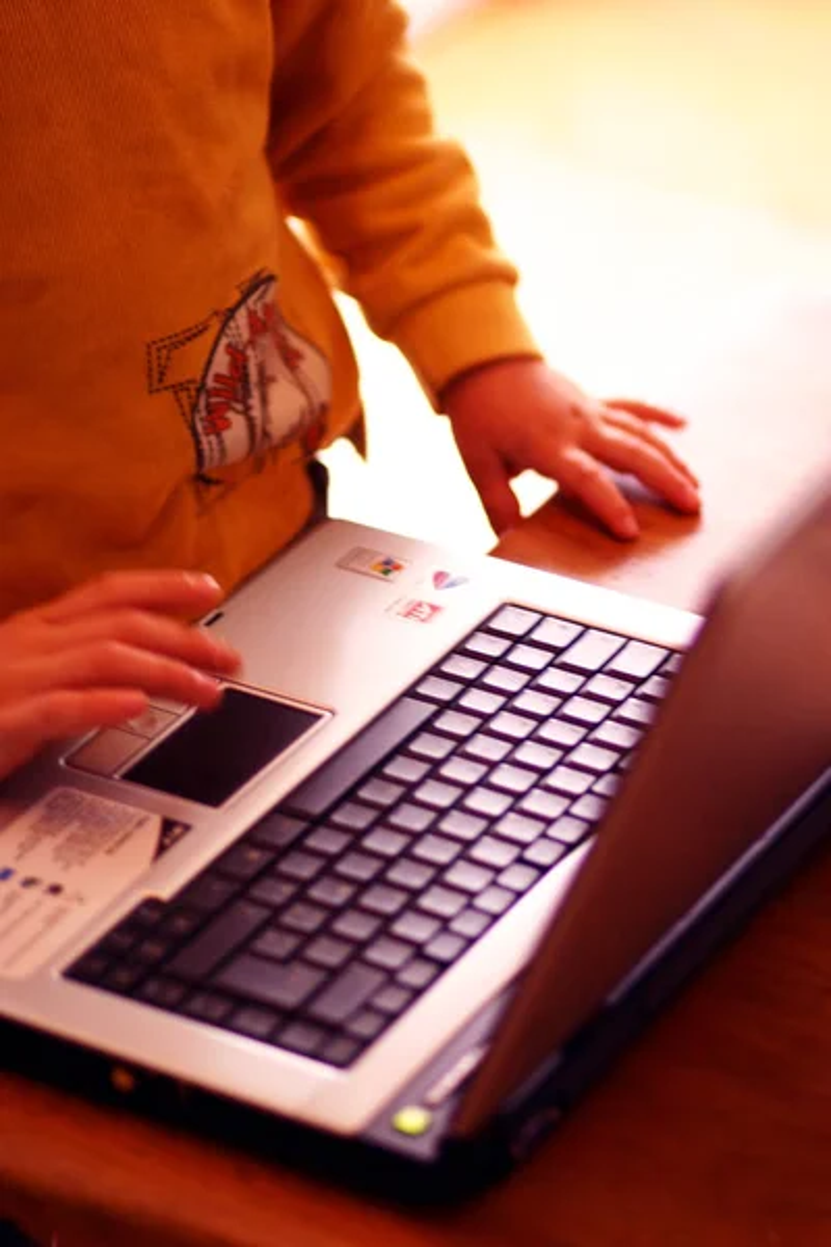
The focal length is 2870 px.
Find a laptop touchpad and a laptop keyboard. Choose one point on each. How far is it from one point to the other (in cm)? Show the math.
Laptop touchpad: pixel (223, 747), depth ≈ 114.1 cm
Laptop keyboard: pixel (399, 842), depth ≈ 106.4 cm
Difference across the image ≈ 7.8 cm
Depth difference = 114.1 − 106.4 = 7.7 cm
Distance = √(difference across the image² + depth difference²) = √(7.8² + 7.7²) = 11.0 cm
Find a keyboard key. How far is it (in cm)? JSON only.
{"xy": [358, 757], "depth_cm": 111.9}
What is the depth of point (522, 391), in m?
1.401
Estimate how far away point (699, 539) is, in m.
1.302
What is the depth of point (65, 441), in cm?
126.6
